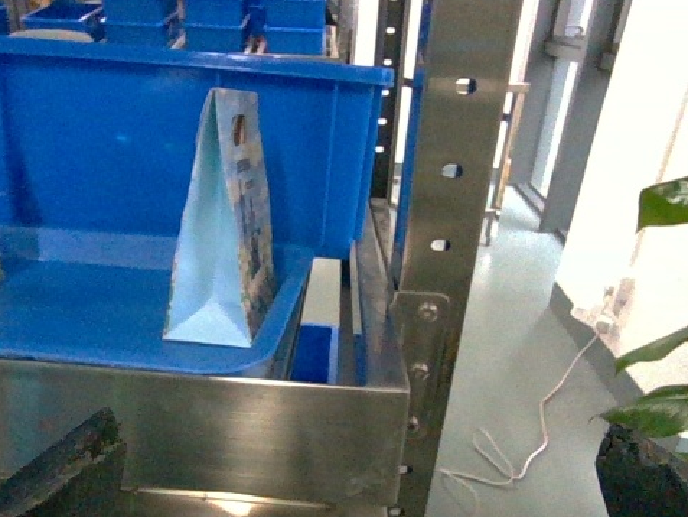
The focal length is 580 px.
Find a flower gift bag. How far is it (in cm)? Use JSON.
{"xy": [225, 288], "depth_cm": 35.1}
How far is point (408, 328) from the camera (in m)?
0.41
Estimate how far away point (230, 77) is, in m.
0.47
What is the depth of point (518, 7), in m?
0.31
